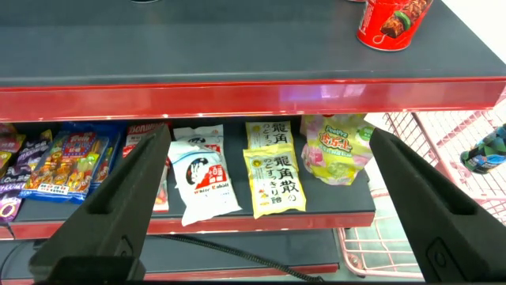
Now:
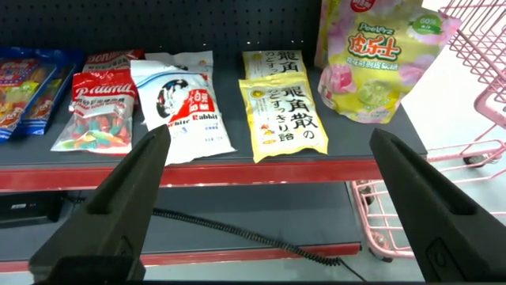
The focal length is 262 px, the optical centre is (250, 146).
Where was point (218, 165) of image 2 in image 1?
[229, 219]
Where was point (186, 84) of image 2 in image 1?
[206, 161]
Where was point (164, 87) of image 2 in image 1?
[191, 163]
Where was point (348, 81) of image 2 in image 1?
[320, 159]
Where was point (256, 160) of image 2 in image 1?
[255, 217]
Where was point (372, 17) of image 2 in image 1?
[334, 122]
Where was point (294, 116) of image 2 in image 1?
[282, 183]
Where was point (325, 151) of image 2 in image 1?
[304, 210]
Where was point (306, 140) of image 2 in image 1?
[290, 202]
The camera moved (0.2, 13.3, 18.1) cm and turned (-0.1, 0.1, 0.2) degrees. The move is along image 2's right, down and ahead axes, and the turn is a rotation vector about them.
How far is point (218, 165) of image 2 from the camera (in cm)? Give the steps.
Same point in image 1: (229, 219)
Lens distortion: small
With the camera's turn undone = (229, 219) rotated by (0.1, -0.1, -0.2) degrees = (229, 219)
Shift in y = 219 − 165 = 54 px
Pixels from centre = 219 − 146 = 73 px
Depth = (focal length × move down − pixels from centre × move ahead) ÷ shift = (262 × 13.3 − 73 × 18.1) ÷ 54 = (3484.6 − 1321.3) ÷ 54 = 2163.3 ÷ 54 = 40.1 cm
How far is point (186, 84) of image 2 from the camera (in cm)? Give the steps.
Same point in image 1: (206, 161)
Lens distortion: small
With the camera's turn undone = (206, 161) rotated by (0.1, -0.1, -0.2) degrees = (206, 161)
Shift in y = 161 − 84 = 77 px
Pixels from centre = 161 − 146 = 15 px
Depth = (focal length × move down − pixels from centre × move ahead) ÷ shift = (262 × 13.3 − 15 × 18.1) ÷ 77 = (3484.6 − 271.5) ÷ 77 = 3213.1 ÷ 77 = 41.7 cm
